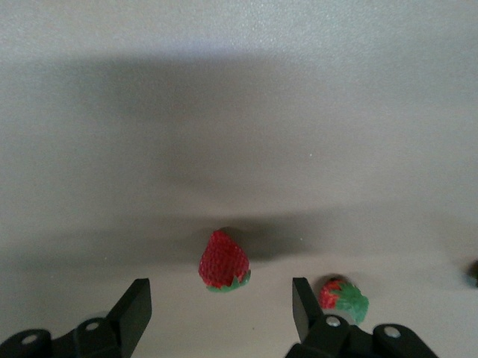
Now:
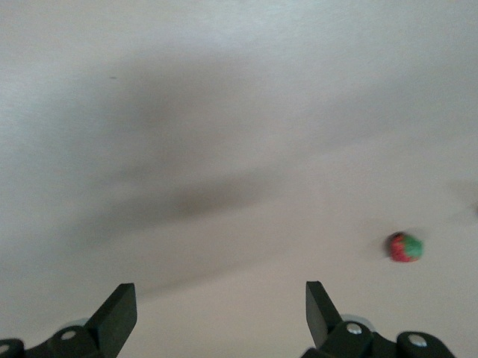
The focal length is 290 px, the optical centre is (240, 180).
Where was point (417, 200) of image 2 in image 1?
[377, 230]
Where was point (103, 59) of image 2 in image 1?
out of view
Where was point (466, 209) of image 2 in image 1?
[447, 264]
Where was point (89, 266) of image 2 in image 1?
out of view
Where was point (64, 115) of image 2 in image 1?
out of view
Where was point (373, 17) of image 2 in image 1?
out of view
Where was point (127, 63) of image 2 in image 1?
out of view
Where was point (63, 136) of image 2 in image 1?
out of view
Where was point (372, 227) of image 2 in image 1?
[296, 255]
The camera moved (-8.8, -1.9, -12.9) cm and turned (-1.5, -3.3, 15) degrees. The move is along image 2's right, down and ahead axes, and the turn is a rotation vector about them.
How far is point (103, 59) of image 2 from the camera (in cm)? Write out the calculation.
Same point in image 1: out of view, so can't triangulate
Depth by eye ≈ 23.9 cm
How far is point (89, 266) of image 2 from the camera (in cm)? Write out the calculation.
Same point in image 1: out of view, so can't triangulate
Depth by eye ≈ 32.4 cm
